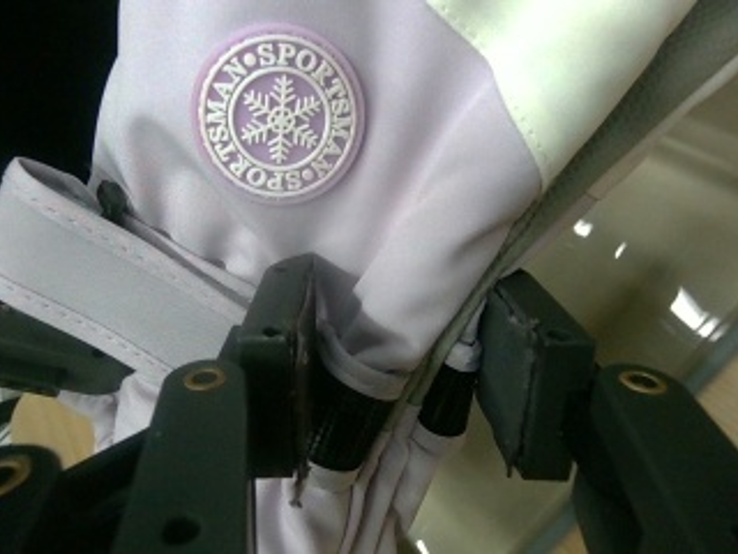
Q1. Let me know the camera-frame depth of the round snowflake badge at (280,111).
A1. Around 3.3 inches.

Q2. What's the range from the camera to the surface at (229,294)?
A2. Around 3.8 inches.

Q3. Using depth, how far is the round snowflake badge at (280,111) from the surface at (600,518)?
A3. Around 3.0 inches.

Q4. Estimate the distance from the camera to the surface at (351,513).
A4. Around 3.8 inches.

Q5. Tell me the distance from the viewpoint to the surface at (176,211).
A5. Around 3.7 inches.

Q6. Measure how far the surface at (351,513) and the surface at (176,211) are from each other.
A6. Around 2.7 inches.

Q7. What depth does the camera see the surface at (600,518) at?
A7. Around 2.7 inches.

